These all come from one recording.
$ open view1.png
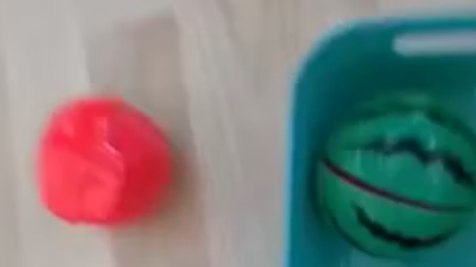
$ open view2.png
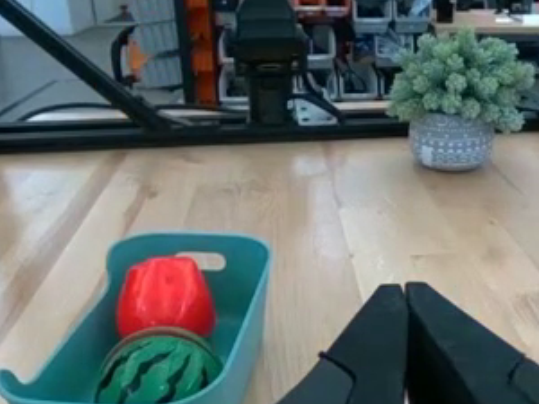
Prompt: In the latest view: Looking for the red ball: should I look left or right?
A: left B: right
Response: A

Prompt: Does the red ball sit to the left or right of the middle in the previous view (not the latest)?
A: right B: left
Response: B

